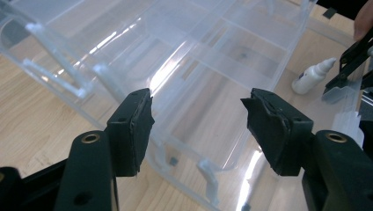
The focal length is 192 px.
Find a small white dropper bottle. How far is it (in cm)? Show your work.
Position in the image: (313, 76)
Opposite edges: (295, 91), (333, 57)
Size in the image = sqrt((333 - 295)^2 + (91 - 57)^2) = 51 px
Physical size ≈ 8.2 cm
Distance from the camera = focal length * physical size / size in the image = 192 * 8.2 / 51 = 30.9 cm
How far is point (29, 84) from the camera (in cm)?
31.6
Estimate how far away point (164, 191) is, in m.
0.26
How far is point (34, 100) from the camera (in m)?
0.30
